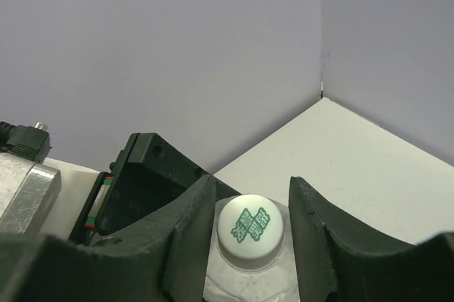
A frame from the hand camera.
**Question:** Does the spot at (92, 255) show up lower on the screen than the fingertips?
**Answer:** Yes.

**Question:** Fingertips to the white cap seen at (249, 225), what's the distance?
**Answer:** About 24 millimeters.

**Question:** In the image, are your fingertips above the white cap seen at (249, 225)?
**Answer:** Yes.

